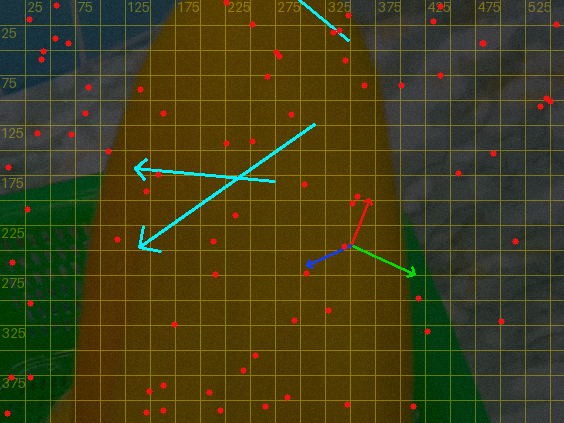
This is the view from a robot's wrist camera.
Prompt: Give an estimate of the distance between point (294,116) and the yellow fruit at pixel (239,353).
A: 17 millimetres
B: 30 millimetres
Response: B

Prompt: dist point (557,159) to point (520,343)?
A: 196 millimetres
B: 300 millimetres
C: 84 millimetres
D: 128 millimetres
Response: D

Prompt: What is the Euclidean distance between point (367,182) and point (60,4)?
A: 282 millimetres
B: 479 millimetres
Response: B

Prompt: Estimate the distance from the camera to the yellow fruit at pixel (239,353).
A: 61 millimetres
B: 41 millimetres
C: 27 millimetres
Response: A

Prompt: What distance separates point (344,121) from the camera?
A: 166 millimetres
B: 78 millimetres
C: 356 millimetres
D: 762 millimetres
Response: B

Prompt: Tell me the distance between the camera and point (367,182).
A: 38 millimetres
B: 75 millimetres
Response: B

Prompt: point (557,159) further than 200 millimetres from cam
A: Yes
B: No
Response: A

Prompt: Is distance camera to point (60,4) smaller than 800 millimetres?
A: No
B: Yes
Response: B

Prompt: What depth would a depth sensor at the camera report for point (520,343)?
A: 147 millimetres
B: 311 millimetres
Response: B

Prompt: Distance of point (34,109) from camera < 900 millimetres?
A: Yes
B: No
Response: A

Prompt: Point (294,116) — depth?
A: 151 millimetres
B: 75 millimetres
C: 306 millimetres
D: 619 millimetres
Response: B

